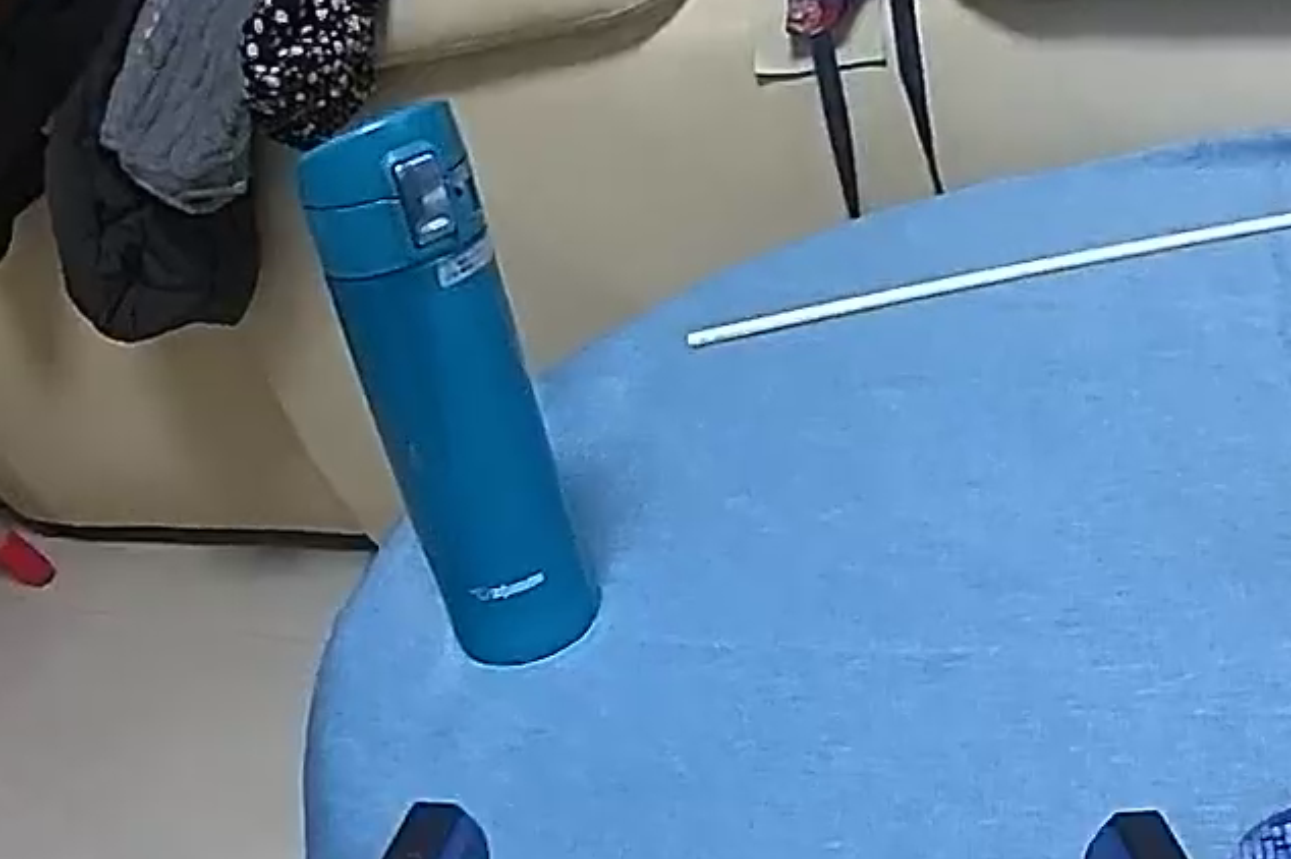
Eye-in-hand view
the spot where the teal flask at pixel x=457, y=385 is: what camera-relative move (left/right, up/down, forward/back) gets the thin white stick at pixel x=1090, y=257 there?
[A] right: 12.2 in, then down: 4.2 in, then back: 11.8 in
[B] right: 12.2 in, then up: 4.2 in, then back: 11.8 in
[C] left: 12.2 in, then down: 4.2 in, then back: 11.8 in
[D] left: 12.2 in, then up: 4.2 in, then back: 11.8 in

C

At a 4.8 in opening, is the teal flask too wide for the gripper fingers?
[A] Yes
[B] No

B

